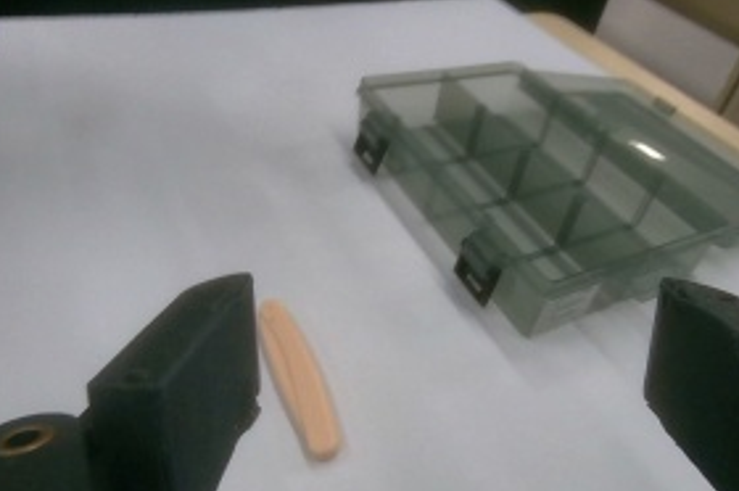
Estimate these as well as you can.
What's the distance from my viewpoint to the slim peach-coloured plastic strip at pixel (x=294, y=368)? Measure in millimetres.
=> 241 mm
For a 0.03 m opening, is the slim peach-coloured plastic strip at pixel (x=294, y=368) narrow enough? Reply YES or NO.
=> YES
